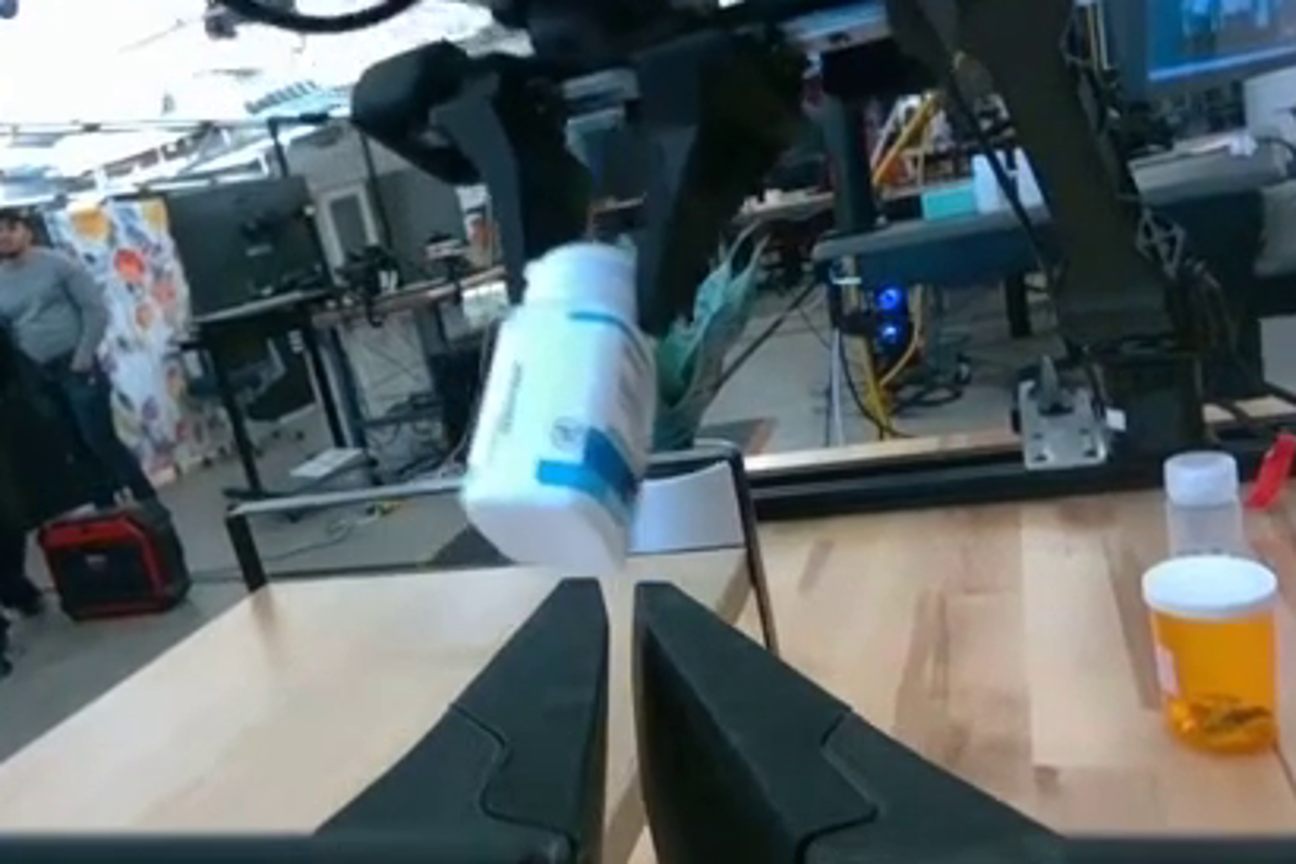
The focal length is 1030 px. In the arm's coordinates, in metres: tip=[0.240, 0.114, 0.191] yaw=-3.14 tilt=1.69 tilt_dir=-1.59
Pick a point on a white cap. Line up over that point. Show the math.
White cap: pixel (1215, 588)
Going straight down, the gripper lands: below the picture
Error right in the picture ≈ 0.196 m
Error up in the picture ≈ 0.222 m
Picture right, in the arm's axes = (cos(yaw), sin(yaw)) = (cos(-3.14), sin(-3.14)) = (-1.000, -0.002)
Picture up, in the arm's axes = (-sin(yaw), cos(yaw)) = (0.002, -1.000)
Move = error right × picture right + error up × picture up = 0.196 × (-1.000, -0.002) + 0.222 × (0.002, -1.000) = (-0.196, -0.222) m
Goal = tip + move = (0.240, 0.114) + (-0.196, -0.222) = (0.044, -0.108) m
Distance to move = √((-0.196)² + (-0.222)²) = 0.296 m
Already lined up (within 0.02 m)? 0.296 ≥ 0.02, so no
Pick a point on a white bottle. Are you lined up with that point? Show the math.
White bottle: pixel (569, 389)
Going straight down, the gripper lands: below the picture
Error right in the picture ≈ -0.001 m
Error up in the picture ≈ 0.142 m
Picture right, in the arm's axes = (cos(yaw), sin(yaw)) = (cos(-3.14), sin(-3.14)) = (-1.000, -0.002)
Picture up, in the arm's axes = (-sin(yaw), cos(yaw)) = (0.002, -1.000)
Move = error right × picture right + error up × picture up = -0.001 × (-1.000, -0.002) + 0.142 × (0.002, -1.000) = (0.001, -0.142) m
Goal = tip + move = (0.240, 0.114) + (0.001, -0.142) = (0.241, -0.028) m
Distance to move = √(0.001² + (-0.142)²) = 0.142 m
Lined up (within 0.02 m)? 0.142 ≥ 0.02, so no
